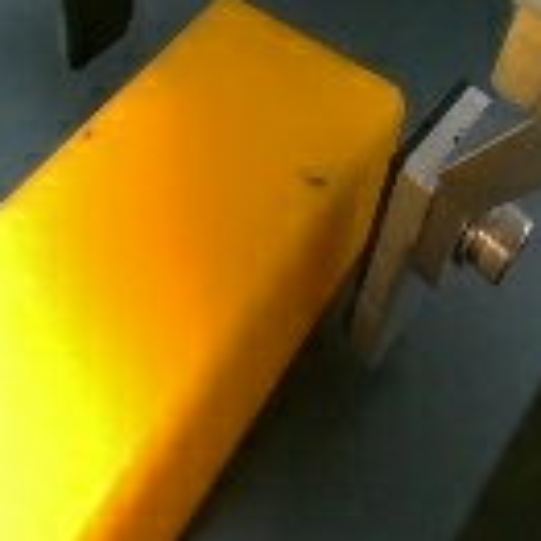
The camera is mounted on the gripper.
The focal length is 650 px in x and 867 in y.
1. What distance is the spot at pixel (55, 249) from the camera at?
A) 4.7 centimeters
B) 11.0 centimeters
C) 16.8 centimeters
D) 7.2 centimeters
B)
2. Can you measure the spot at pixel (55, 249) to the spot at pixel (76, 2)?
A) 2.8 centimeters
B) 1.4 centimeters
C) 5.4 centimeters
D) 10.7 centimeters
D)
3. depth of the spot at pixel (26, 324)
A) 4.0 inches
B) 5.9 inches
A)
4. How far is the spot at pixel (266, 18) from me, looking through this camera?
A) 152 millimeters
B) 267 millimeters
A)
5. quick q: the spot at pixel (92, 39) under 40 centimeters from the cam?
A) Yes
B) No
A)
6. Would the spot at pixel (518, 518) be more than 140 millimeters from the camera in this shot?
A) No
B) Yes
A)
